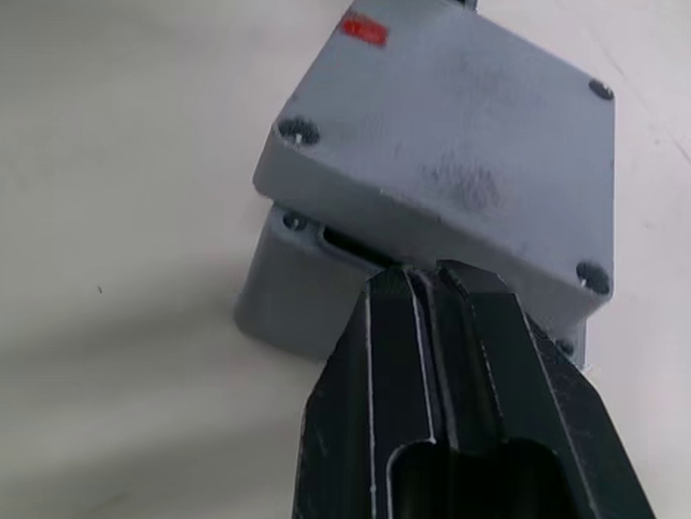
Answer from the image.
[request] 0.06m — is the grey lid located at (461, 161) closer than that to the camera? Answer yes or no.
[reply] no
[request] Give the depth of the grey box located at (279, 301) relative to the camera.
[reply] It's roughly 0.121m from the lens.
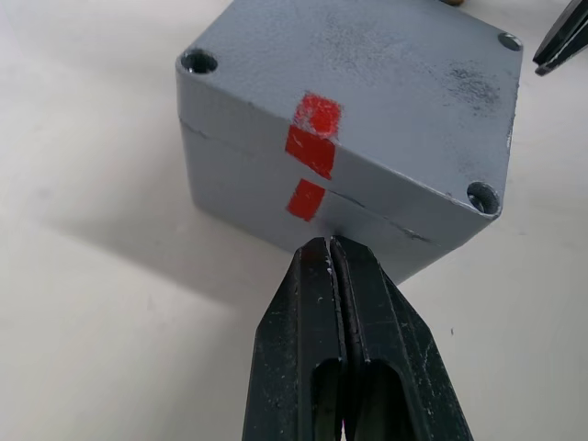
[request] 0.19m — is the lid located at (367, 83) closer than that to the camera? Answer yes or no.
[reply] yes
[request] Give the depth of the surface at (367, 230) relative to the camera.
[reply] It's roughly 0.089m from the lens.
